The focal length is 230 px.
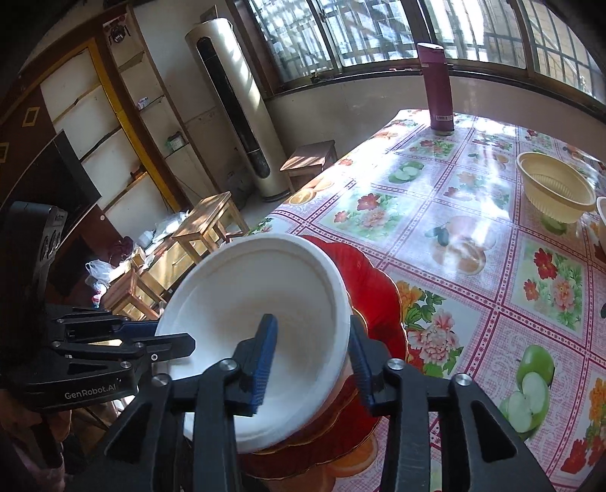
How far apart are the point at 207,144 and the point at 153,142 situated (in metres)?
0.484

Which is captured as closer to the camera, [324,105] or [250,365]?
[250,365]

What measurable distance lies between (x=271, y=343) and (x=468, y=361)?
0.493 ft

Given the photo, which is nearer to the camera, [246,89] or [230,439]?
[230,439]

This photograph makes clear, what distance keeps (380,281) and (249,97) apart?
72.74 inches

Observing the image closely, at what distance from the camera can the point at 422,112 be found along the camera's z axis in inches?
20.83

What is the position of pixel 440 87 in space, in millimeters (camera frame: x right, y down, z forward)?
(296, -390, 355)

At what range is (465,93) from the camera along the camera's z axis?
2.519 ft

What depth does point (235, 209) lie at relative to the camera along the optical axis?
1347 millimetres

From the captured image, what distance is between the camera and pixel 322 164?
1.171m

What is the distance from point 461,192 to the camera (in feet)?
0.876

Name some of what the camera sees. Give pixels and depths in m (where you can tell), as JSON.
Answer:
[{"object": "maroon flask", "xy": [436, 89], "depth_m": 0.363}, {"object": "cream ribbed bowl", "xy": [555, 191]}, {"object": "bench", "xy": [308, 158], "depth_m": 1.276}]

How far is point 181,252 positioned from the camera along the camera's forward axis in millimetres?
1494

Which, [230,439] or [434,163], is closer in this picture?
[230,439]

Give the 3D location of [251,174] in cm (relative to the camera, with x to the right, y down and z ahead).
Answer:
(-51.0, -76.0, 192.7)

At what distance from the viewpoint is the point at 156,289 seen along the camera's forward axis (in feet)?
4.633

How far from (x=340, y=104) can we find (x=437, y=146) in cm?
129.4

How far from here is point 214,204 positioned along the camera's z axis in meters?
1.235
